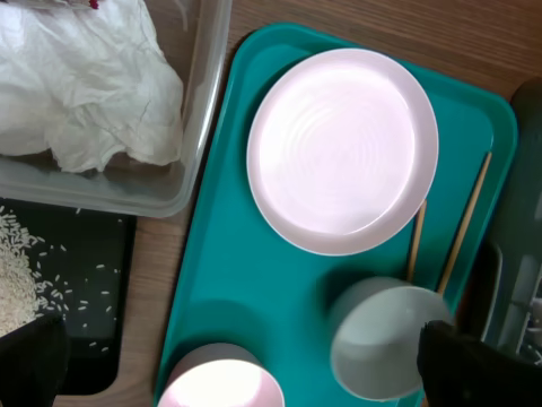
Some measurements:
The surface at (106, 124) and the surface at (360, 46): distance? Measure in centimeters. 23.2
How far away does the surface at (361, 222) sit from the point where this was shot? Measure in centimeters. 37.3
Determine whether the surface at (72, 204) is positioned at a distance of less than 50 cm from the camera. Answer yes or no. Yes
